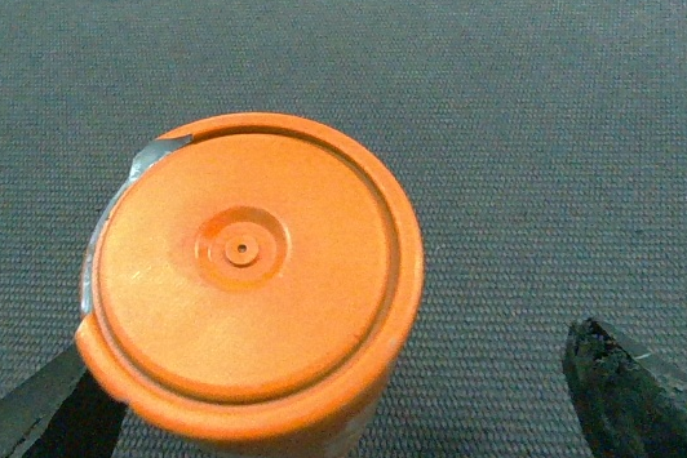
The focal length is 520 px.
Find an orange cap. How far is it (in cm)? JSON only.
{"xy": [252, 280], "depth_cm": 6.5}
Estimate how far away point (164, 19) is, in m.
0.220
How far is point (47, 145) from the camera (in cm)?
18.2
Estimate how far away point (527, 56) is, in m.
0.197
